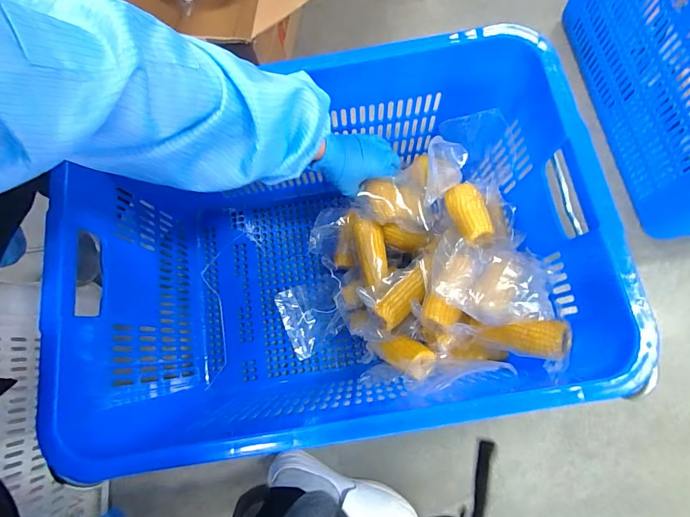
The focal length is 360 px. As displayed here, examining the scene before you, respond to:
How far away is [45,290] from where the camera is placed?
38.3cm

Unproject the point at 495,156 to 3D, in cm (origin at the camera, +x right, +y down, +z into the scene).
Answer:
(23.6, -16.0, 57.0)

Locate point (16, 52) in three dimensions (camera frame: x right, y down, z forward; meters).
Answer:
(-0.186, -0.116, 0.207)

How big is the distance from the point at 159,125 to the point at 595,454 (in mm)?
769

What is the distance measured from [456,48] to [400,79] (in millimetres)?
75

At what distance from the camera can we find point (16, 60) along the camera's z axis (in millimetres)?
206

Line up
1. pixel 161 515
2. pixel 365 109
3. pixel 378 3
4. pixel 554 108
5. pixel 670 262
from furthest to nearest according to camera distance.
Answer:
pixel 378 3 > pixel 670 262 > pixel 161 515 > pixel 365 109 > pixel 554 108

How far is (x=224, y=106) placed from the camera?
13.09 inches

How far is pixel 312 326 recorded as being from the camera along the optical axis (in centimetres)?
64.9

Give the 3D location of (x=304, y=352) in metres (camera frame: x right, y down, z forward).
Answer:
(-0.070, 0.164, 0.639)

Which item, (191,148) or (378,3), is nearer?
(191,148)

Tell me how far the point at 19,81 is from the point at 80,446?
0.328 m

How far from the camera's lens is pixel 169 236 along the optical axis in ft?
2.014

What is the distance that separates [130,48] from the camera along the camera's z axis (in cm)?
25.1

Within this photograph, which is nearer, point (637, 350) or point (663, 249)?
point (637, 350)

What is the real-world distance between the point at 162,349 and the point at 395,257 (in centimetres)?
39.9

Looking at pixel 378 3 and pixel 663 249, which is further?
pixel 378 3

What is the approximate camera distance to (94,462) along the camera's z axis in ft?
1.134

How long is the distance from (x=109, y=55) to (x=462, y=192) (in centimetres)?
42.5

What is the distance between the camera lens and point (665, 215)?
0.618 metres

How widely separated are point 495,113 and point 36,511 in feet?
2.849

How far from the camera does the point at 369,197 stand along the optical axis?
562 millimetres

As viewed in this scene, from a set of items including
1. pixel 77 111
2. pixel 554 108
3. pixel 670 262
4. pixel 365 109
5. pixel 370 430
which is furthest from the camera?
pixel 670 262
